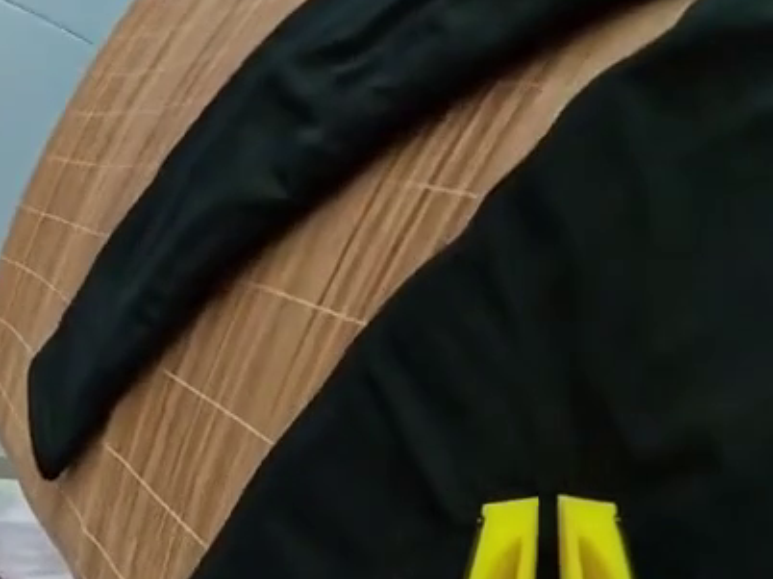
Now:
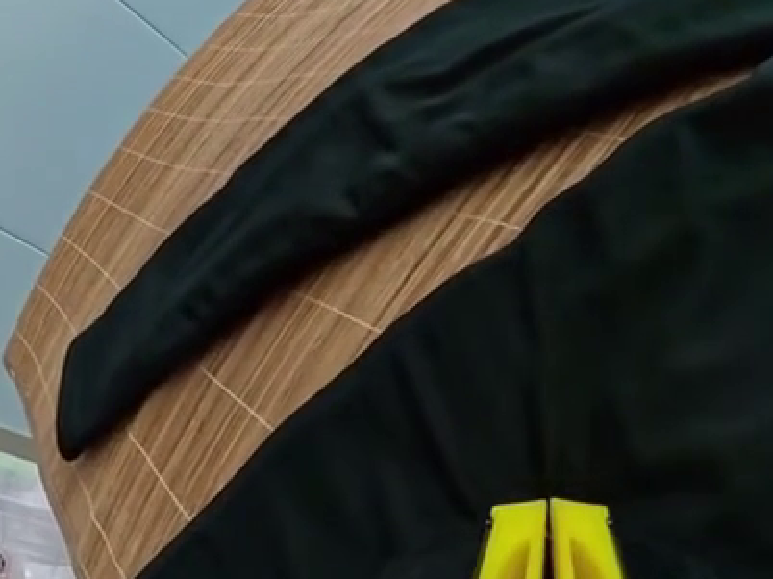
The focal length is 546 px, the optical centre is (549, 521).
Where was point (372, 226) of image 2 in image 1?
[304, 203]
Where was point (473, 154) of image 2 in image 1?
[394, 118]
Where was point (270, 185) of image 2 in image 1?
[198, 176]
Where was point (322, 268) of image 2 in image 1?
[262, 252]
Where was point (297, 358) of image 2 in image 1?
[252, 346]
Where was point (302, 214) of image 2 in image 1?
[234, 202]
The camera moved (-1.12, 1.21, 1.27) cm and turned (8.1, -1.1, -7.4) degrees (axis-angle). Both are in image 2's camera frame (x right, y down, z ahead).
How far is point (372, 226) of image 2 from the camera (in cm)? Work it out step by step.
Same point in image 1: (304, 203)
Lens distortion: too large to triangulate
Depth by eye ≈ 30.0 cm
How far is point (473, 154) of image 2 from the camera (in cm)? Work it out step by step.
Same point in image 1: (394, 118)
Lens distortion: too large to triangulate
Depth by eye ≈ 27.2 cm
